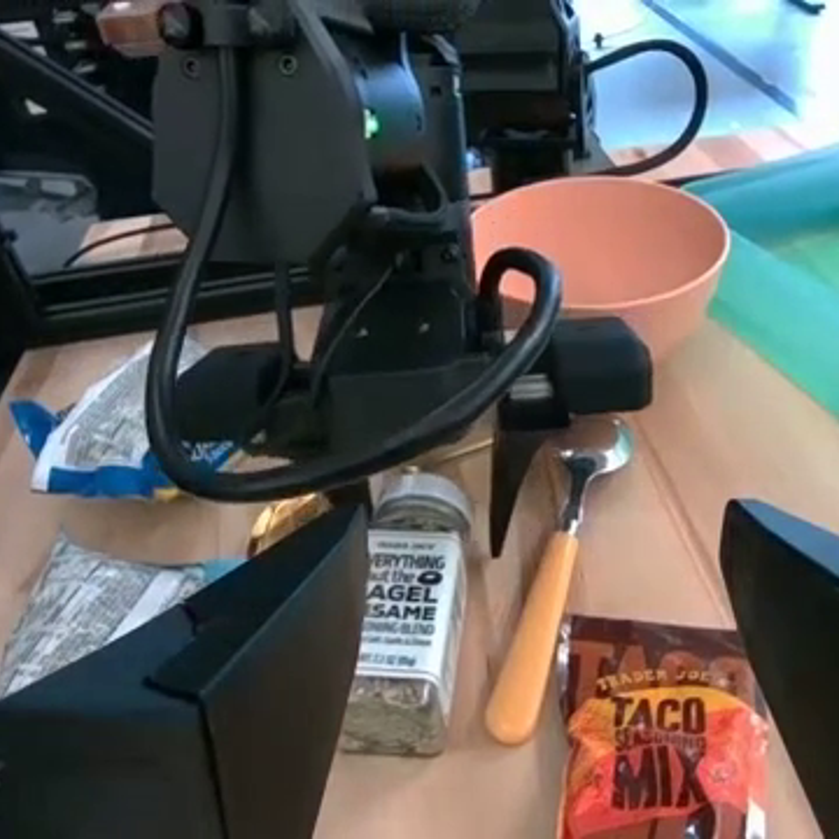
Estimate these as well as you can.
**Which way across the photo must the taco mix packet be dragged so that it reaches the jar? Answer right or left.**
left

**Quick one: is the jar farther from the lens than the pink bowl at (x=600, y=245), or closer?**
closer

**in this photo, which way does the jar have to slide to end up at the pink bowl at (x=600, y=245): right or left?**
right

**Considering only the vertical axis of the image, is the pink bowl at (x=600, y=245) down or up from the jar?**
up

